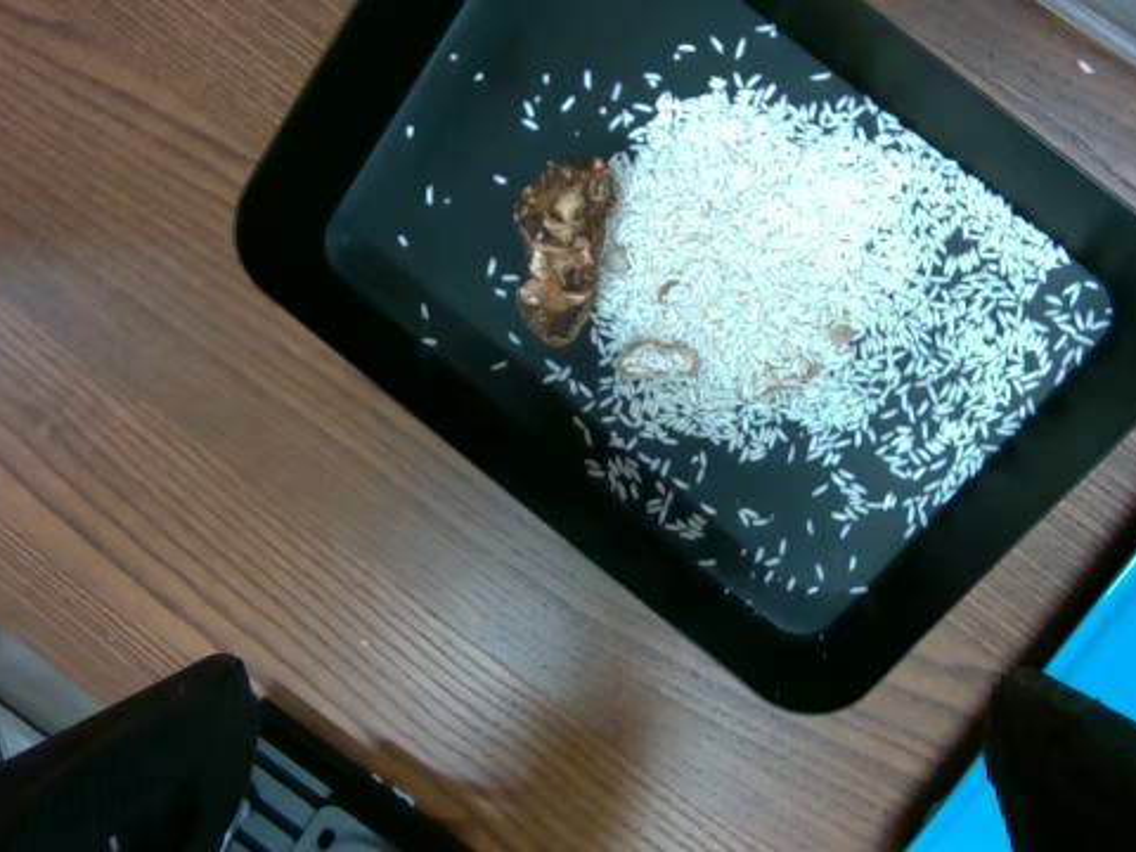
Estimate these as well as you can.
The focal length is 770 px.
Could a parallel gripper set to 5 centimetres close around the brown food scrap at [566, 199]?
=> yep
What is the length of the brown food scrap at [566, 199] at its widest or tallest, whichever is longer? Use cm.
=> 6.0 centimetres
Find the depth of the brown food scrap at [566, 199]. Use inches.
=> 9.9 inches
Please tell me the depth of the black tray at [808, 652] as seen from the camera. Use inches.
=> 11.3 inches
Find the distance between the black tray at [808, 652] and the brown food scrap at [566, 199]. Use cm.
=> 18.4 centimetres
